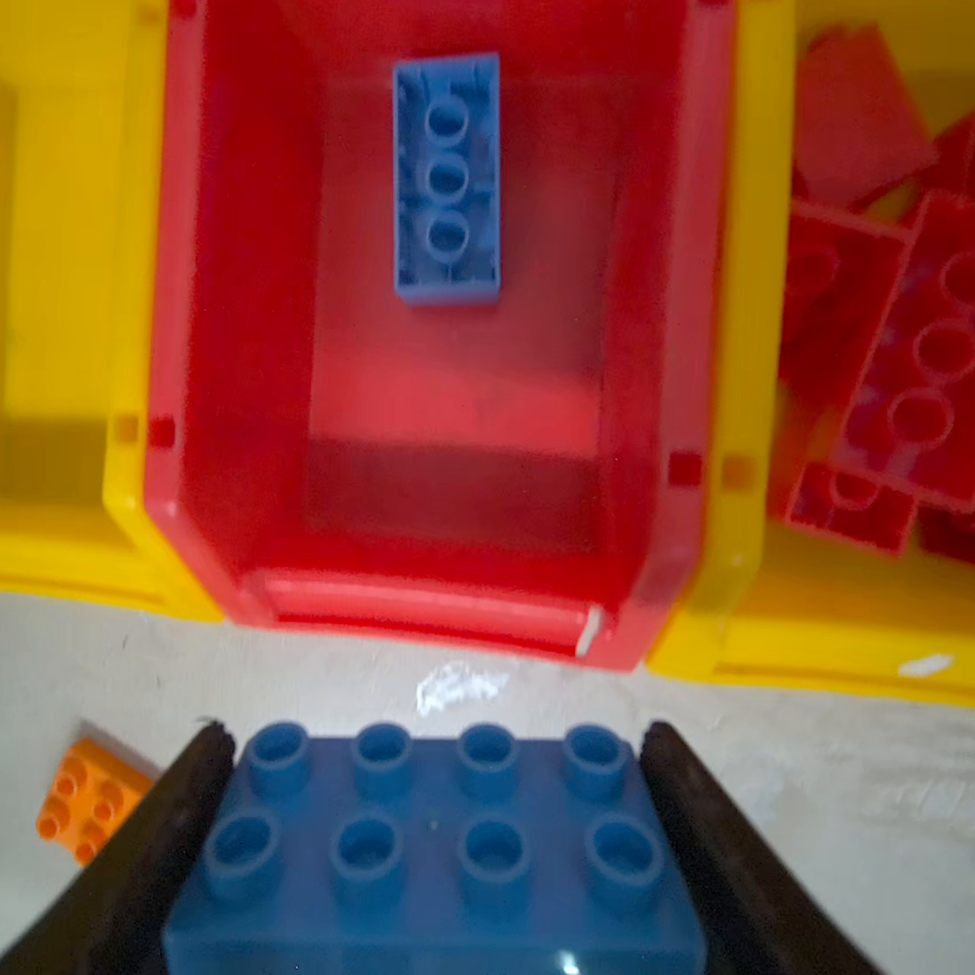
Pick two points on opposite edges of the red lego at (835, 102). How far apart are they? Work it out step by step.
True span ≈ 4.0 cm
Edge pixels: (809, 48), (880, 195)
Apparent span = √((880 − 809)² + (195 − 48)²) = 163 px
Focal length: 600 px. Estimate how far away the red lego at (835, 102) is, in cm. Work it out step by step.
Distance = focal length × true span ÷ apparent span = 600 × 4.0 ÷ 163 = 14.7 cm
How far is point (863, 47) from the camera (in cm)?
15.2
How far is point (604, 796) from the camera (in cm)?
7.7
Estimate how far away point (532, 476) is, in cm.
19.6
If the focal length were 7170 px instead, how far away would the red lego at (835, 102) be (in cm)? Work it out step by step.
Distance = focal length × true span ÷ apparent span = 7170 × 4.0 ÷ 163 = 176.0 cm
